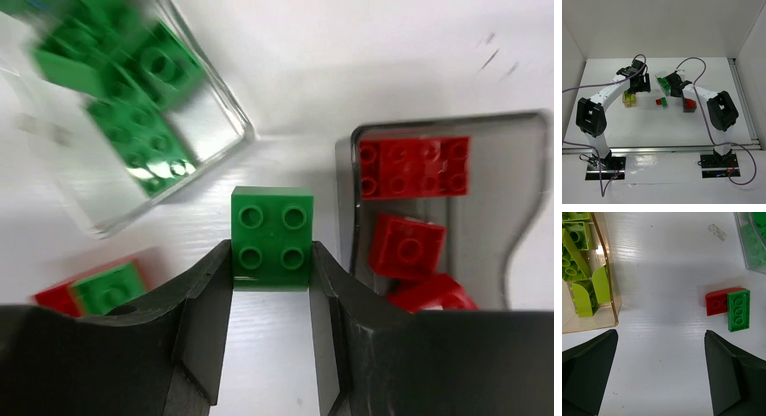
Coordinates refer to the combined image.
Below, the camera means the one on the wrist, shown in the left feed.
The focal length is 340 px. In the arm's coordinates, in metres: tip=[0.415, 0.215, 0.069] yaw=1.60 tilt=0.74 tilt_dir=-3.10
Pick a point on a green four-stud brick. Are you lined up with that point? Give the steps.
Green four-stud brick: pixel (272, 227)
Spot straight below the gripper: (271, 249)
Offset right in the picture ≈ 0.001 m
Offset up in the picture ≈ 0.013 m
Picture right, in the arm's axes = (cos(yaw), sin(yaw)) = (cos(1.60), sin(1.60)) = (-0.029, 1.000)
Picture up, in the arm's axes = (-sin(yaw), cos(yaw)) = (-1.000, -0.029)
Move = offset right × picture right + offset up × picture up = 0.001 × (-0.029, 1.000) + 0.013 × (-1.000, -0.029) = (-0.013, 0.001) m
New position = tip + move = (0.415, 0.215) + (-0.013, 0.001) = (0.402, 0.216) m
Distance to move = √((-0.013)² + 0.001²) = 0.013 m
Lined up (within 0.02 m)? 0.013 < 0.02, so yes
